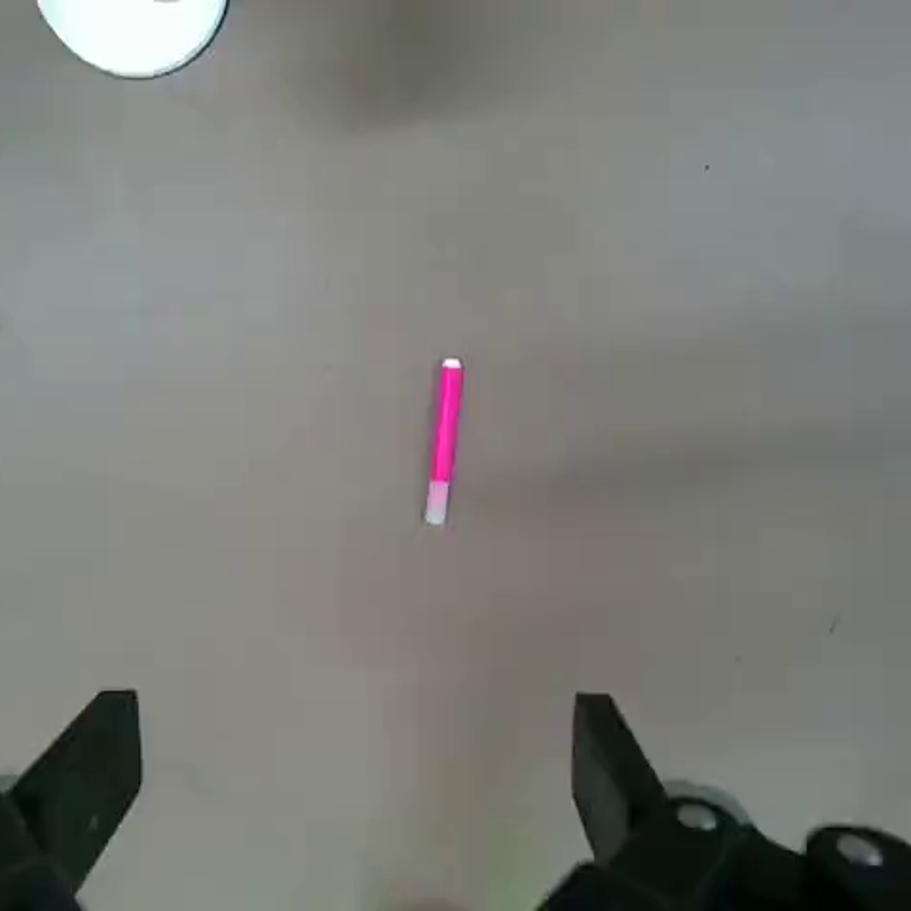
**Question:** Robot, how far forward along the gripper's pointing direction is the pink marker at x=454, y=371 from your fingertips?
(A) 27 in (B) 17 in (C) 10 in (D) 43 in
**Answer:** B

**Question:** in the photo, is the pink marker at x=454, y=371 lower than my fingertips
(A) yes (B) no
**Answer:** B

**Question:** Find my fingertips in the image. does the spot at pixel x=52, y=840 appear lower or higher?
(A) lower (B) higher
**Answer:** A

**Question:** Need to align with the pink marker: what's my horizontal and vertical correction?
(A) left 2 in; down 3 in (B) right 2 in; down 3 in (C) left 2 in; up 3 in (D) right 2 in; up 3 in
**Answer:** D

